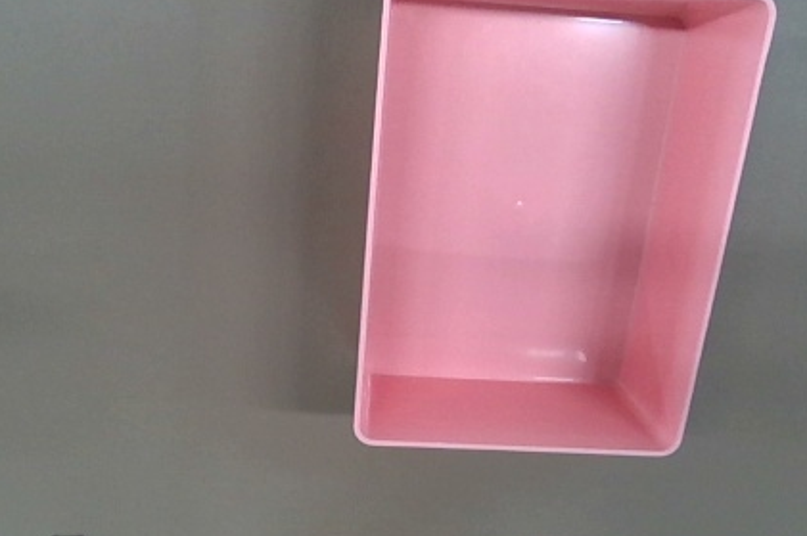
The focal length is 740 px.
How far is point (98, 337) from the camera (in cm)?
60.5
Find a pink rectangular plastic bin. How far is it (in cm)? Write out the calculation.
Location: (564, 117)
Edge pixels: (371, 202), (727, 229)
Span in pixels = √((727 − 371)² + (229 − 202)²) = 357 px
True span ≈ 25.2 cm
Depth = focal length × true span ÷ span in pixels = 740 × 25.2 ÷ 357 = 52.2 cm
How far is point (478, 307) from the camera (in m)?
0.606
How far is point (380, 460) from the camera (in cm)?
64.9
